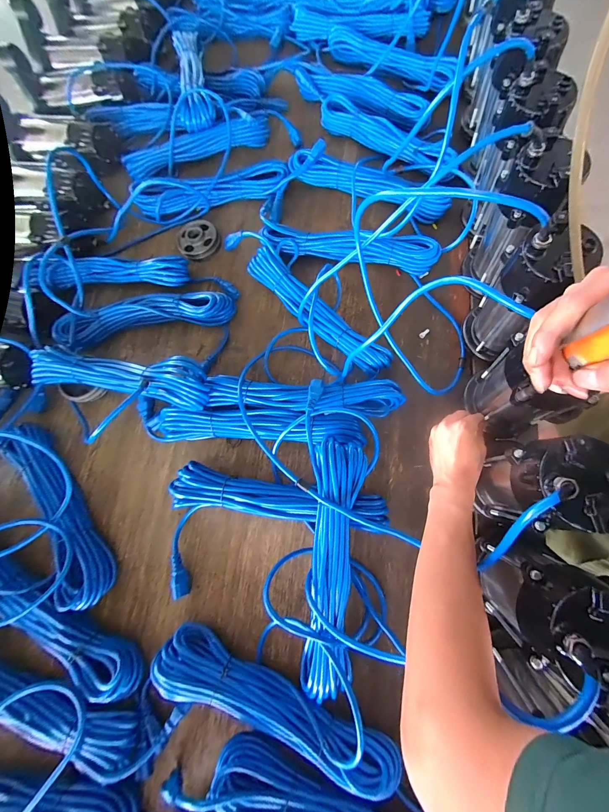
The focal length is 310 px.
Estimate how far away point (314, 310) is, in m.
0.548
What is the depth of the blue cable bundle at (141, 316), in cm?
61.9
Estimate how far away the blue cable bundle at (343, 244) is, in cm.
61.9
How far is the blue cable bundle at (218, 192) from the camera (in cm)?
69.2
